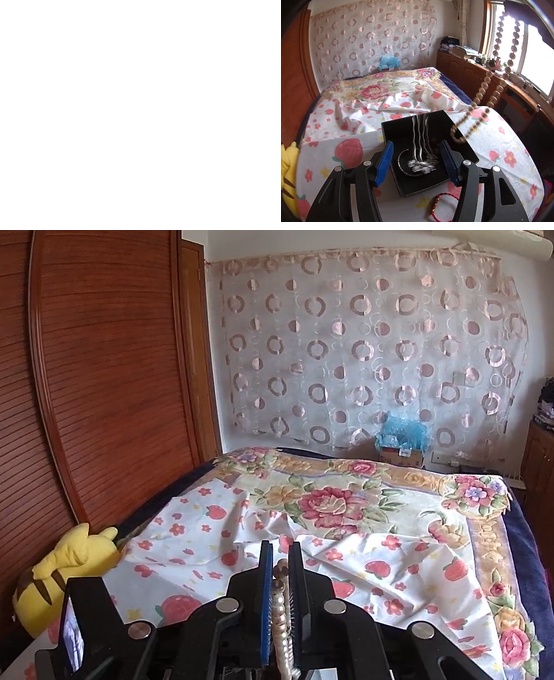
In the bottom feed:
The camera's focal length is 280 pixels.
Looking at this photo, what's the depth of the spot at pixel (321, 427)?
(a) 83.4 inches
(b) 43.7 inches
(a) 83.4 inches
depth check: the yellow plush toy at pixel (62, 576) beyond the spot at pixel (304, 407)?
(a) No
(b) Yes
(a) No
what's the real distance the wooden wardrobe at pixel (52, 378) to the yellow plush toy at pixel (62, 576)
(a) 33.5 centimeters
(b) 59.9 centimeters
(b) 59.9 centimeters
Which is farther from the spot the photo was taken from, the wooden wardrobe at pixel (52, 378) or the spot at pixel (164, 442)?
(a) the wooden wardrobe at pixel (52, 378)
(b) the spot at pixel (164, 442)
(b) the spot at pixel (164, 442)
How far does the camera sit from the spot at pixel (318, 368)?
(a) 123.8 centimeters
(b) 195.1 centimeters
(b) 195.1 centimeters
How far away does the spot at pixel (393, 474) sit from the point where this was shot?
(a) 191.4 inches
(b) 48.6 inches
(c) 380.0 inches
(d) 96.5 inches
(b) 48.6 inches
